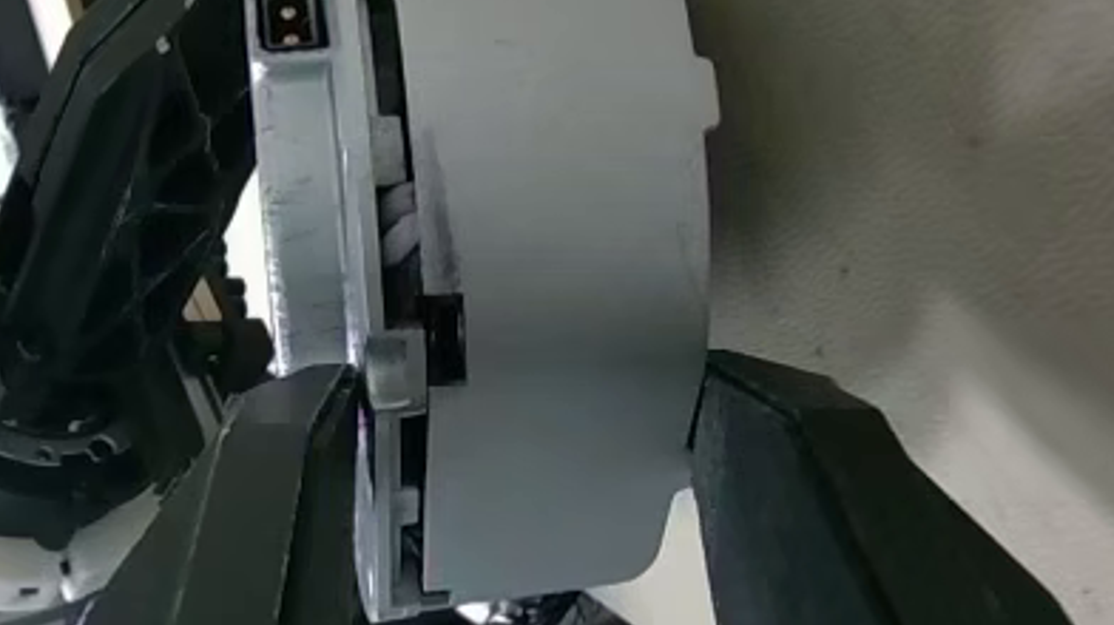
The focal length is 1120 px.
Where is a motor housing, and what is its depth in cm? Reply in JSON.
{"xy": [549, 163], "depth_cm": 8.9}
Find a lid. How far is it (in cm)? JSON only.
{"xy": [299, 231], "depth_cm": 10.2}
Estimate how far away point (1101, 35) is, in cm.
8.7
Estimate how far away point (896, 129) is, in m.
0.109
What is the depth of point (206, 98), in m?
0.136
